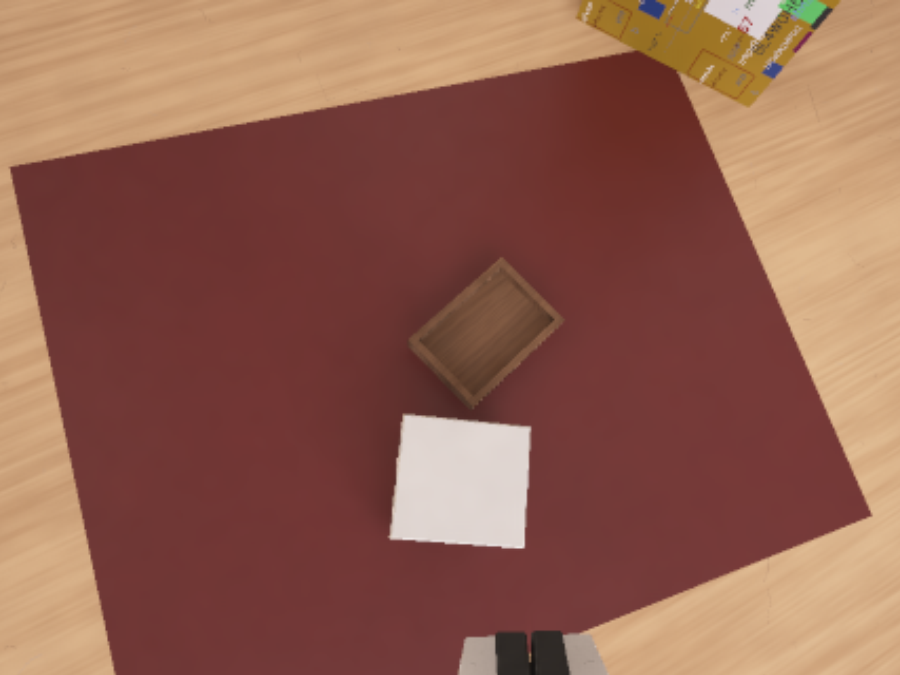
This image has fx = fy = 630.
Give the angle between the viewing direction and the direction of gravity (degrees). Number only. 18
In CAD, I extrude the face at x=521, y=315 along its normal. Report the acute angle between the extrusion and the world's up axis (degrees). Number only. 1
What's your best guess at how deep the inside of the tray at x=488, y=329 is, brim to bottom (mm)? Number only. 8
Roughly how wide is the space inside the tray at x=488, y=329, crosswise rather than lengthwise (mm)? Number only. 43
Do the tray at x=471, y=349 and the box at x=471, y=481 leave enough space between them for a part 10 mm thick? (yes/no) yes
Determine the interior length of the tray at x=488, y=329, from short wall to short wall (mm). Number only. 66
